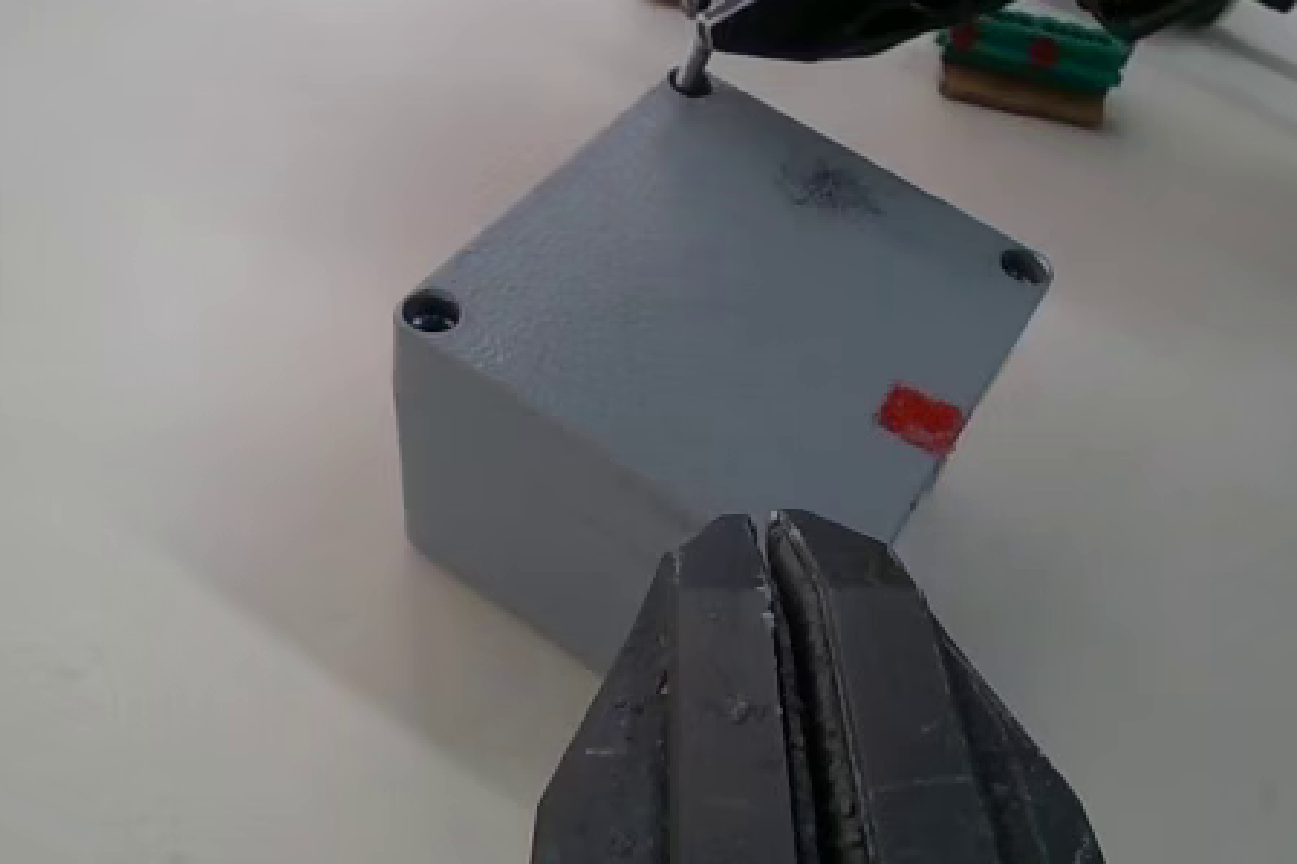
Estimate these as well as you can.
Is the box seen at (703, 365) more than 1 inch wide, edge to edge? Yes or no?
Answer: yes
Where along the depth axis is the strips seen at (1050, 59), counting from the camera?
Answer: roughly 11.2 inches
